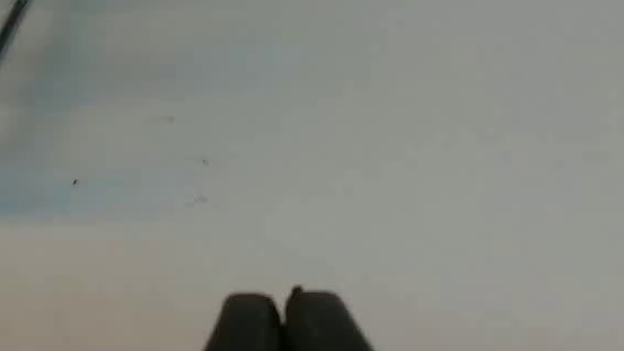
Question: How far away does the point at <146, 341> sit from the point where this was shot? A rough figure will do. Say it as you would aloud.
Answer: thirty-one centimetres

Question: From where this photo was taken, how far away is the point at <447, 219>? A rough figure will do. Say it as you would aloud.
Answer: thirty-seven centimetres

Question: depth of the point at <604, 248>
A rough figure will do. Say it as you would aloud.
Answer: thirty-six centimetres

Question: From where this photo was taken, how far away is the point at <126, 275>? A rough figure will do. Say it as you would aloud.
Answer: thirty-four centimetres

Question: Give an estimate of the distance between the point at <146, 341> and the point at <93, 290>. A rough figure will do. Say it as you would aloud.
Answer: three centimetres

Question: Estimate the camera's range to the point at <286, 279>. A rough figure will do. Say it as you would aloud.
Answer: thirty-four centimetres

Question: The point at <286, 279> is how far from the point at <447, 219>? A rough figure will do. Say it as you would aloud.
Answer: seven centimetres

